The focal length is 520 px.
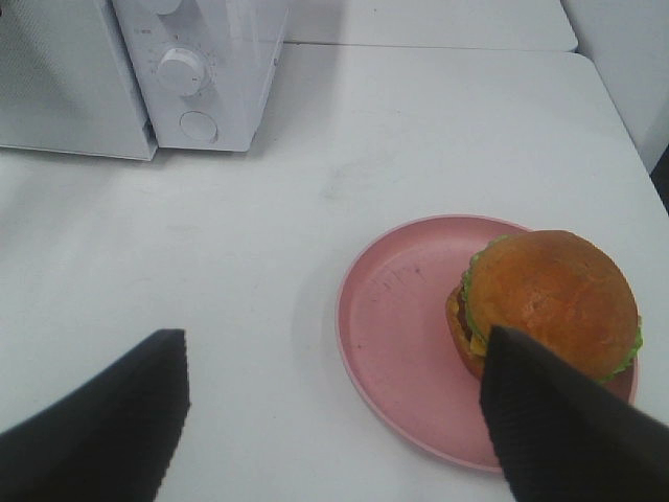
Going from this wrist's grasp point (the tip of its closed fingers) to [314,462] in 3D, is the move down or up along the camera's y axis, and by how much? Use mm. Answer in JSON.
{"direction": "down", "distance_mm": 119}

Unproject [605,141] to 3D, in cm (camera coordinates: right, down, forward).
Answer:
(29.0, -9.6, 56.4)

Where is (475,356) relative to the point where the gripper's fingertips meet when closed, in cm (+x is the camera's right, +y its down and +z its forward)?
(9.2, 5.1, 22.5)

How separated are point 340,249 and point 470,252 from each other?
113mm

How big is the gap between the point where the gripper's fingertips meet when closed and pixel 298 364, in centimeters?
27.6

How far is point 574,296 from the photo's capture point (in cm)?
29.0

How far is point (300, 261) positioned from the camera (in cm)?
45.2

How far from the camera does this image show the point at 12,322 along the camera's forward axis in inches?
16.19

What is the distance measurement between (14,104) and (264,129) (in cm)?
24.1

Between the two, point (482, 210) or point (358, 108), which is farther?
point (358, 108)

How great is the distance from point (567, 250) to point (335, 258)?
0.656 ft

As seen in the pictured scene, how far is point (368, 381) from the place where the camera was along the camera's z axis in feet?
1.225

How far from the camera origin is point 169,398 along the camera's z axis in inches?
4.20

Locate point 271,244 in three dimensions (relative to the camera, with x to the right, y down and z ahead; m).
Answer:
(-0.057, 0.012, 0.465)

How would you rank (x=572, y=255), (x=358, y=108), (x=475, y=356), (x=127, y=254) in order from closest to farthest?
1. (x=572, y=255)
2. (x=475, y=356)
3. (x=127, y=254)
4. (x=358, y=108)

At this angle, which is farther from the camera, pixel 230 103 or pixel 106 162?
pixel 106 162

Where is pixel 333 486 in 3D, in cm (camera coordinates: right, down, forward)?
(-0.1, 16.0, 33.0)

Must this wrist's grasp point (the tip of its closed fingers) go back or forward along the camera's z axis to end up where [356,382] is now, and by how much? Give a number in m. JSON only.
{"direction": "forward", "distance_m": 0.239}

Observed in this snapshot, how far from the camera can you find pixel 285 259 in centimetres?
45.3

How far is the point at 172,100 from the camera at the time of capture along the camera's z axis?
486 millimetres

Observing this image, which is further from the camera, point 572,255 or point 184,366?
point 572,255

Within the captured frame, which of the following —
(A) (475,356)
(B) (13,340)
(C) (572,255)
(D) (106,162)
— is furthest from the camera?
(D) (106,162)

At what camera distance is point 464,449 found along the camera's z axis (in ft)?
1.114

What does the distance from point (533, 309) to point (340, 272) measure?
7.13 inches

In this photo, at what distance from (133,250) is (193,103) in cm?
14.6

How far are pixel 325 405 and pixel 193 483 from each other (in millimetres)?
97

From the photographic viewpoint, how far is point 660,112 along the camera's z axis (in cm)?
52.5
